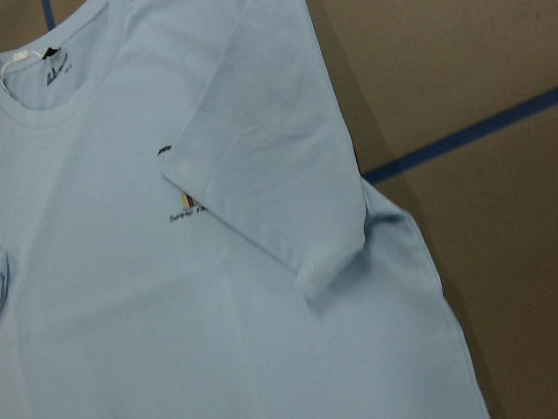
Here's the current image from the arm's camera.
* **shallower of the surface at (133, 45) and the surface at (511, 320):** surface at (511, 320)
* **the surface at (87, 38) depth from viewpoint (m):** 0.440
* **distance from camera to the surface at (402, 73) (m):** 0.317
